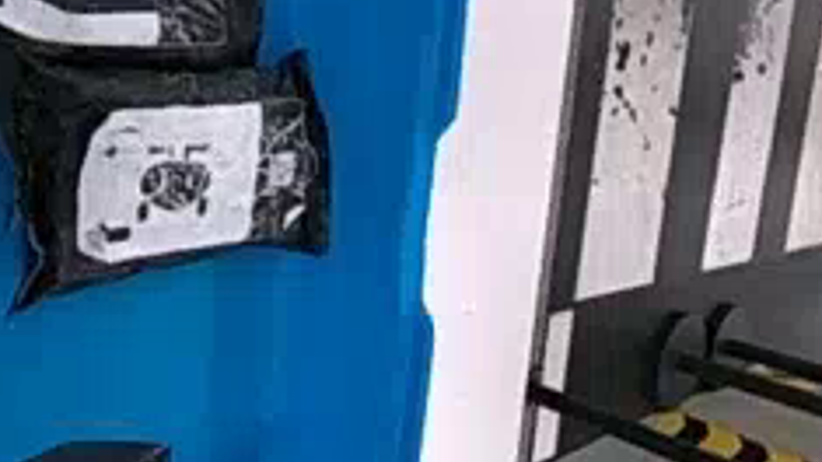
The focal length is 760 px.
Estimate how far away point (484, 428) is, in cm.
50.3
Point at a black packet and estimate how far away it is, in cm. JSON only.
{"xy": [173, 159], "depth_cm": 26.6}
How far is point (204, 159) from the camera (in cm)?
27.6
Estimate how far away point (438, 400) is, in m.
0.461
